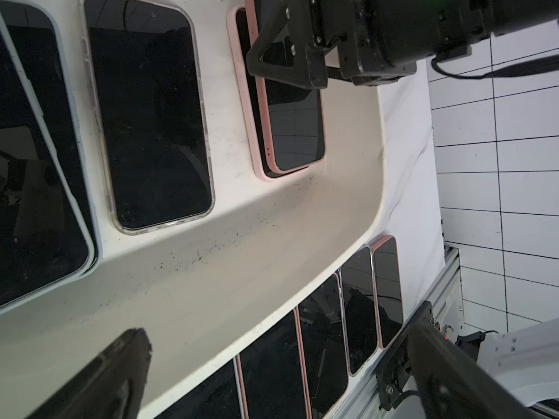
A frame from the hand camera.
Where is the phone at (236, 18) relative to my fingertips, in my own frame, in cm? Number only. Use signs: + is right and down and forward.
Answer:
-2.7, -9.5, 21.8
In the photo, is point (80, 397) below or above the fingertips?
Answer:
below
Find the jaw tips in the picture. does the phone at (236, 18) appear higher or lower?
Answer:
higher
